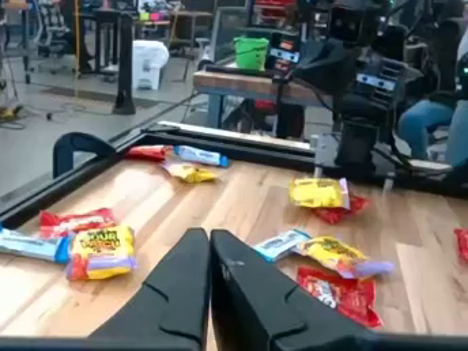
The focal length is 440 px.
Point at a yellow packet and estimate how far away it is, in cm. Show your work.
Position in the image: (314, 192)
Opposite edges: (290, 193), (348, 193)
Size in the image = 348 - 290 = 58 px
True size ≈ 7.6 cm
Depth = focal length × true size / size in the image = 440 × 7.6 / 58 = 57.7 cm
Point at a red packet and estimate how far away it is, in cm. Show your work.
Position in the image: (346, 294)
Opposite edges: (301, 267), (373, 306)
Size in the image = √((373 - 301)² + (306 - 267)²) = 82 px
True size ≈ 7.5 cm
Depth = focal length × true size / size in the image = 440 × 7.5 / 82 = 40.2 cm
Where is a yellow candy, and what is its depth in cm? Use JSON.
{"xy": [188, 172], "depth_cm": 68.0}
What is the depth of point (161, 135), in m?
0.831
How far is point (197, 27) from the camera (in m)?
5.480
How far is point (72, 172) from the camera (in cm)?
62.6
